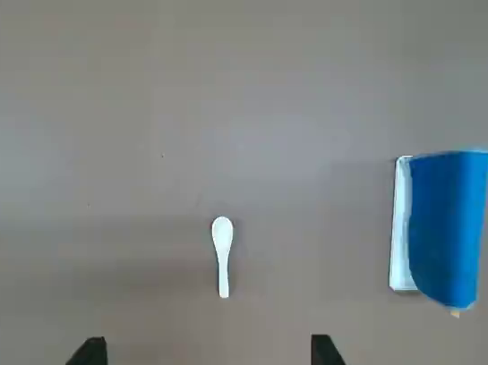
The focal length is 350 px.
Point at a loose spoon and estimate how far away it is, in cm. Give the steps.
Pixel: (222, 254)
Edges: (222, 216), (222, 297)
Size in the image = 297 - 216 = 81 px
True size ≈ 14.5 cm
Distance from the camera = focal length × true size / size in the image = 350 × 14.5 / 81 = 62.7 cm
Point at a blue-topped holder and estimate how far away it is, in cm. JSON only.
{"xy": [445, 228], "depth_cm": 52.0}
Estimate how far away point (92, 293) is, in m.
0.621
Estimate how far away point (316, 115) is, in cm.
59.5
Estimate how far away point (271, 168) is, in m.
0.602
